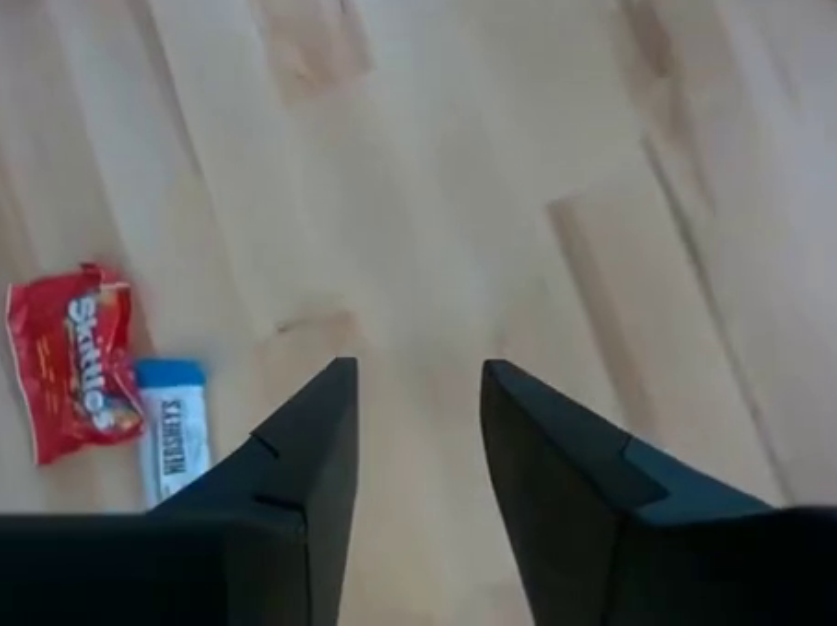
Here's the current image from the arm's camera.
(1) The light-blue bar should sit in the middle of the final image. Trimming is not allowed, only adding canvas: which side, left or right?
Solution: left
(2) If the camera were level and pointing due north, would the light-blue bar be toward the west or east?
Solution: west
